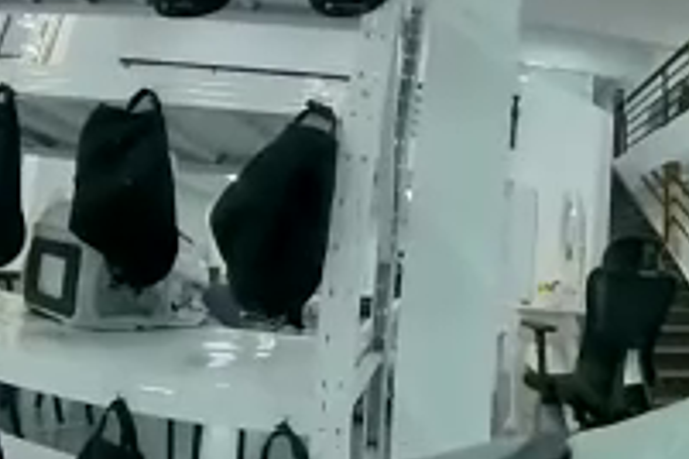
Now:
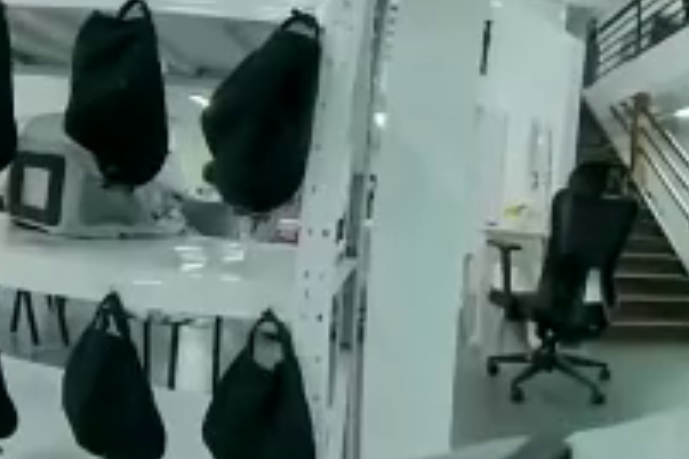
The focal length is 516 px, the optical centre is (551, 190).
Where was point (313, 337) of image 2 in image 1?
[332, 450]
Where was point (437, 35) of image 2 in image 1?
[461, 117]
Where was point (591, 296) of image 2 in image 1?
[631, 377]
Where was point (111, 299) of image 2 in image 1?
[117, 406]
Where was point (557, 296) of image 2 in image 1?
[595, 378]
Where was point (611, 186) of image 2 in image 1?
[647, 262]
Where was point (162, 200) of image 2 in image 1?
[182, 290]
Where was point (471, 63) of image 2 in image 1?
[500, 139]
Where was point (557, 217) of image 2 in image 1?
[592, 296]
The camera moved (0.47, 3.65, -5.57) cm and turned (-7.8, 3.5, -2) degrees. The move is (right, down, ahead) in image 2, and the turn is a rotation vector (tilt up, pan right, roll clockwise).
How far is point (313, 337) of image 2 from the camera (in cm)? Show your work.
Match in image 1: (332, 450)
Lens distortion: too large to triangulate
Estimated depth ~ 67.2 cm
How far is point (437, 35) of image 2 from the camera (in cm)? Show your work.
Match in image 1: (461, 117)
Lens distortion: small
Without the rotation = (461, 117) rotated by (7.8, -3.5, 2) degrees = (429, 38)
Disparity in x = 429 - 437 = -8 px, too small to triangulate
Estimated depth ~ 119.2 cm
